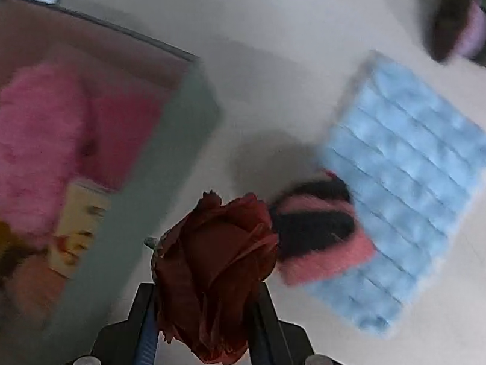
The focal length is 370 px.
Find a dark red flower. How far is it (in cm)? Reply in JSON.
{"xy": [211, 262], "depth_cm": 10.4}
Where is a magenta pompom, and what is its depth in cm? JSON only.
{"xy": [40, 123], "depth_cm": 24.9}
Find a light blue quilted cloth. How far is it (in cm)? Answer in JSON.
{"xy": [412, 161], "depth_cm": 24.7}
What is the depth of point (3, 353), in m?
0.281
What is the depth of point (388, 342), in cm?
24.2
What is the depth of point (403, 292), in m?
0.241
